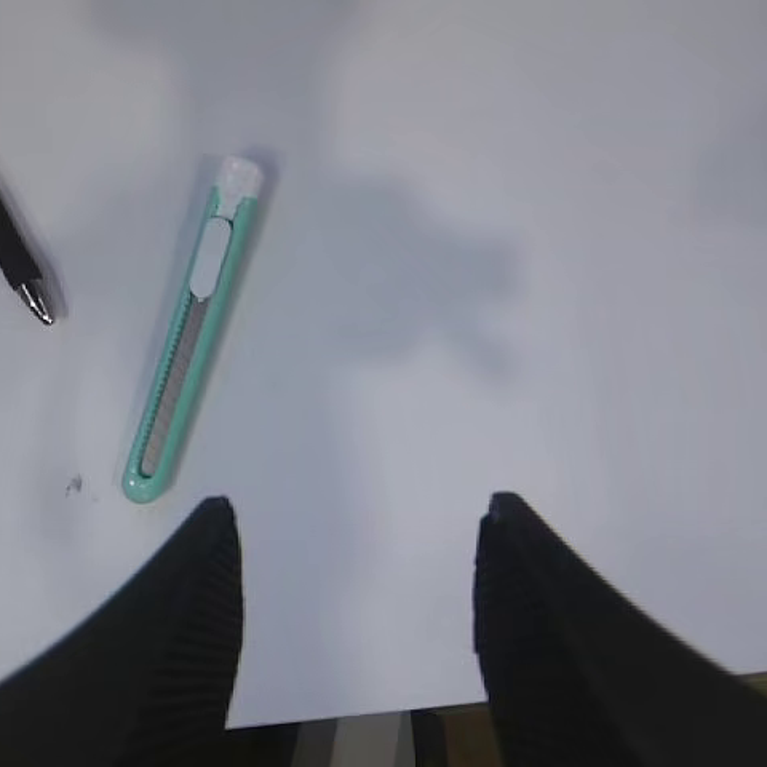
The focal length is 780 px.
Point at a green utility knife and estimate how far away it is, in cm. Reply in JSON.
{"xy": [179, 376], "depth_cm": 27.9}
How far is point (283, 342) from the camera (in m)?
0.285
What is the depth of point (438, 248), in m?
0.279
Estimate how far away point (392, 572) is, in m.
0.285
